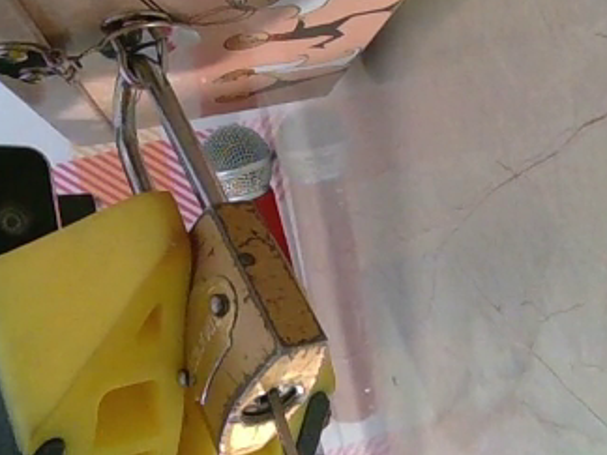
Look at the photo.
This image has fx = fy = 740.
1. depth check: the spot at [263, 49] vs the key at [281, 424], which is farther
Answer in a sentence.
Of the spot at [263, 49] and the key at [281, 424], the one with the larger depth is the spot at [263, 49].
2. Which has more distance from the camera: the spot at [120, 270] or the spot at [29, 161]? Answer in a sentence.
Looking at the spot at [29, 161] and the spot at [120, 270], the one further back is the spot at [29, 161].
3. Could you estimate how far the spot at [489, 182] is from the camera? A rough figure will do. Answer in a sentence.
As far as I can tell, the spot at [489, 182] is 0.16 metres from the camera.
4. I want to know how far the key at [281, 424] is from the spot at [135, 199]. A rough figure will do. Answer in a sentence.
The vector from the key at [281, 424] to the spot at [135, 199] has a length of 0.04 metres.
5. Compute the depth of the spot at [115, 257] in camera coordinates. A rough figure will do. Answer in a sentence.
Relative to the camera, the spot at [115, 257] sits at a depth of 0.11 metres.
